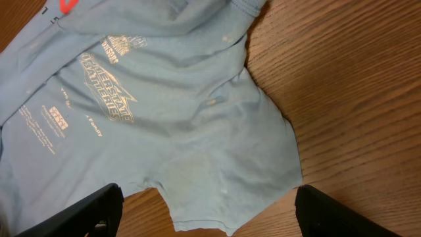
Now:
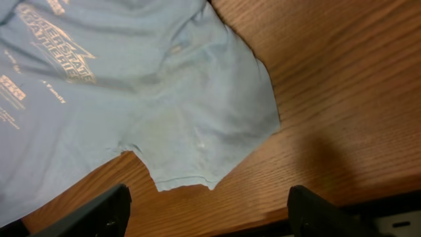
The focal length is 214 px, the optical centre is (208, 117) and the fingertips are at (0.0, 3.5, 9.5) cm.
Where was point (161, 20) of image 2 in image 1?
[202, 77]
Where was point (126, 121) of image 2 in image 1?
[154, 160]
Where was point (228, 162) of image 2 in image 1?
[249, 210]
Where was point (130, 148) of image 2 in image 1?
[155, 185]
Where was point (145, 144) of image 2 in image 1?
[169, 183]
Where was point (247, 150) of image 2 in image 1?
[268, 201]
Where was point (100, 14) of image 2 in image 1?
[149, 67]
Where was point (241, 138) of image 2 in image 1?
[263, 188]
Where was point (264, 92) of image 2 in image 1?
[289, 148]
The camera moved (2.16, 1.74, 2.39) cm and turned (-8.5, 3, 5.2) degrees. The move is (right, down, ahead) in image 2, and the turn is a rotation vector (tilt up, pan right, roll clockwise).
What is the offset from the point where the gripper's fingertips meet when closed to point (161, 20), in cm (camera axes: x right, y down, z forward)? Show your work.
Same point in image 1: (202, 77)
Lens distortion: small
With the camera's turn undone = (202, 77) rotated by (8.5, -3, -5.2) degrees = (185, 44)
Parallax in x = 185 - 161 = 24 px
Pixels from centre = 185 - 208 = -23 px
Depth = (focal length * move right - pixels from centre * move ahead) / parallax = (214 * 2.16 - (-23) * 2.39) / 24 = (462.24 - (-54.97)) / 24 = 517.21 / 24 = 21.6 cm
Right of the camera ~ -4.8 cm
Down from the camera ~ -9.9 cm
From the fingertips = (right, down, depth) - fingertips = (-4.8, -9.9, 21.6) - (0.0, 3.5, 9.5) = (-4.8, -13.4, 12.1) cm
Between the fingers? no
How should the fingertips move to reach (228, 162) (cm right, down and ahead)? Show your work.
Same point in image 1: (249, 210)
Lens distortion: small
With the camera's turn undone = (249, 210) rotated by (8.5, -3, -5.2) degrees = (242, 170)
Parallax in x = 242 - 228 = 14 px
Pixels from centre = 242 - 208 = 34 px
Depth = (focal length * move right - pixels from centre * move ahead) / parallax = (214 * 2.16 - 34 * 2.39) / 14 = (462.24 - 81.26) / 14 = 380.98 / 14 = 27.2 cm
Right of the camera = (x - centre x) * depth / focal length = (228 - 208) * 27.2 / 214 = 2.5 cm
Down from the camera = (y - centre y) * depth / focal length = (162 - 117) * 27.2 / 214 = 5.7 cm
From the fingertips = (right, down, depth) - fingertips = (2.5, 5.7, 27.2) - (0.0, 3.5, 9.5) = (2.5, 2.2, 17.7) cm
Between the fingers? no
